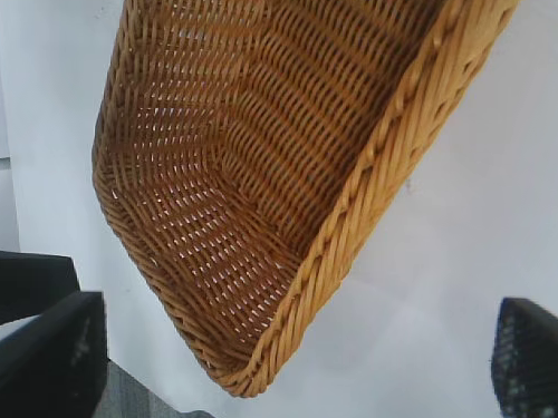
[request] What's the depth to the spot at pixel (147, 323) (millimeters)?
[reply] 553
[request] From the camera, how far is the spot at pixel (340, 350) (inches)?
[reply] 14.0
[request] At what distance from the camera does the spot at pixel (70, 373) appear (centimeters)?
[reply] 10.6
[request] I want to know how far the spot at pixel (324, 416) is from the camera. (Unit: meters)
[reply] 0.380
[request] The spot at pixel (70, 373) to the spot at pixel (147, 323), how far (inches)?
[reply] 18.2
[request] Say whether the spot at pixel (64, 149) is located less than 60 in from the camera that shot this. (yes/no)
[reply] yes
